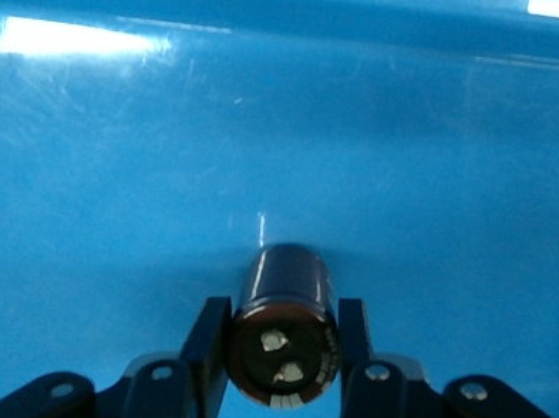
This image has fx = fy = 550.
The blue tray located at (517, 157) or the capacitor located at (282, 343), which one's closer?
the capacitor

